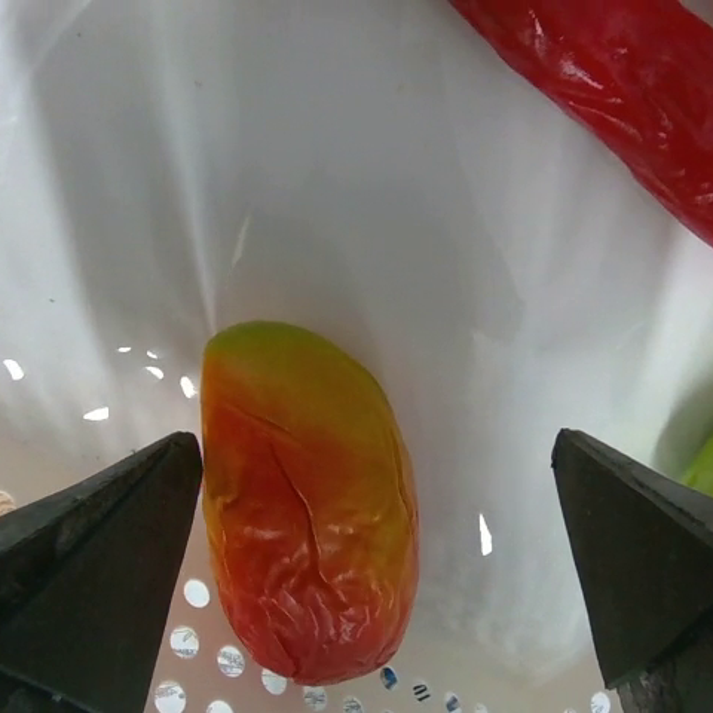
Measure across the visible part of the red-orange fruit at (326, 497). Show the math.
True size ≈ 4.9 cm
Edges: (206, 515), (413, 485)
Size in pixels = √((413 − 206)² + (515 − 485)²) = 209 px
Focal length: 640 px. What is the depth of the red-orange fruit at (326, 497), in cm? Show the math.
Distance from the camera = focal length × true size ÷ size in pixels = 640 × 4.9 ÷ 209 = 15.0 cm
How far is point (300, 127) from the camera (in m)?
0.14
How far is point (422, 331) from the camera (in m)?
0.17
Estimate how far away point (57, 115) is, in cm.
13.3
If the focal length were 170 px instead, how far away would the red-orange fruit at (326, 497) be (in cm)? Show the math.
Distance from the camera = focal length × true size ÷ size in pixels = 170 × 4.9 ÷ 209 = 4.0 cm
